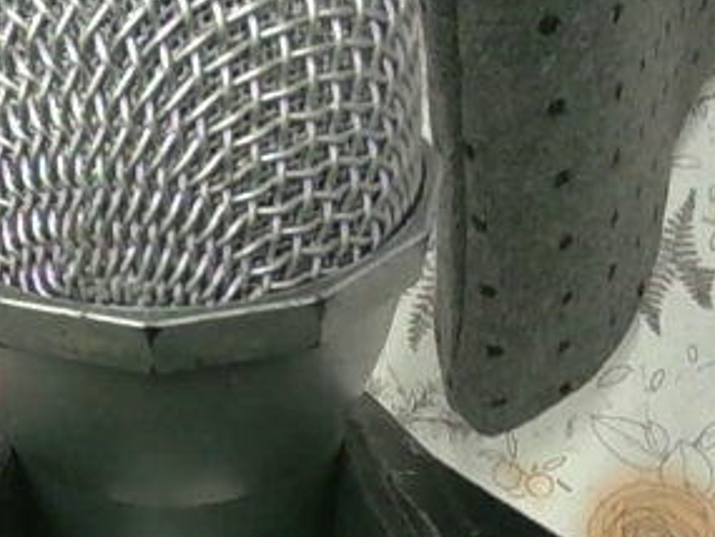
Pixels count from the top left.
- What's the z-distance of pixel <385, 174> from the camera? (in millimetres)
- 93 millimetres
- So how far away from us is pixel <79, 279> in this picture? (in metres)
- 0.087 metres
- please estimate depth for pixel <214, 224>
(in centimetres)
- 8.6 centimetres
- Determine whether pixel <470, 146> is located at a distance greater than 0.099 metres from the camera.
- yes
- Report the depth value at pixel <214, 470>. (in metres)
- 0.100 metres
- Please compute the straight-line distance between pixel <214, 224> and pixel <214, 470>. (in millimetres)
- 27 millimetres
